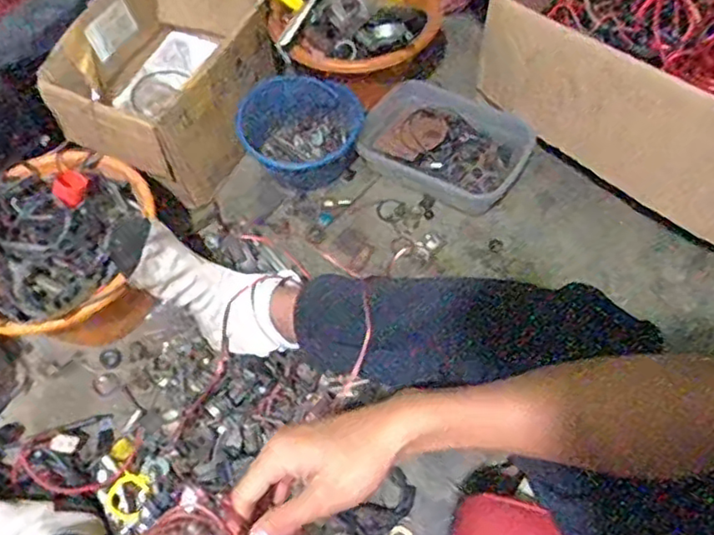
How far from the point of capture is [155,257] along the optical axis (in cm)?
73.4

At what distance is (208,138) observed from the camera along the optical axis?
0.900m

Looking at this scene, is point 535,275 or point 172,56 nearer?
point 535,275

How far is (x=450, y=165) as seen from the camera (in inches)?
38.39

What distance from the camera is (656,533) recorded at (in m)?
0.447

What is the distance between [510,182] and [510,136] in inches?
3.33

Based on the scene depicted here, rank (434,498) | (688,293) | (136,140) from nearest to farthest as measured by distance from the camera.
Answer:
(434,498) < (136,140) < (688,293)

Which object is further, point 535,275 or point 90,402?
point 535,275

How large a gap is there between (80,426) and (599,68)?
0.826 meters

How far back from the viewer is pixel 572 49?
844mm

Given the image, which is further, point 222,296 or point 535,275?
point 535,275

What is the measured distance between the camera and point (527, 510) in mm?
557

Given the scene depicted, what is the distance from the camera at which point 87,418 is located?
0.815 m

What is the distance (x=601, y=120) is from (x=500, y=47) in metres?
0.184

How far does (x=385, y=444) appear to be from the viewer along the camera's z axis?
16.98 inches

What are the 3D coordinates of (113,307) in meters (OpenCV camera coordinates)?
(-0.345, 0.057, 0.893)

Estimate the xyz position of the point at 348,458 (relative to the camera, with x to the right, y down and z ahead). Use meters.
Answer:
(-0.006, 0.130, 0.428)

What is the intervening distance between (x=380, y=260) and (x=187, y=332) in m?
0.295

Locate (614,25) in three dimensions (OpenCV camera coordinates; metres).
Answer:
(0.360, -0.339, 0.881)

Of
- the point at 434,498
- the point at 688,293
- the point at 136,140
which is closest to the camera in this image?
the point at 434,498

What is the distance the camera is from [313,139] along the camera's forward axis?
1.019m

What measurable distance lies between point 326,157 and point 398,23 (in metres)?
0.221

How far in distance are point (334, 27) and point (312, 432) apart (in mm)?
693
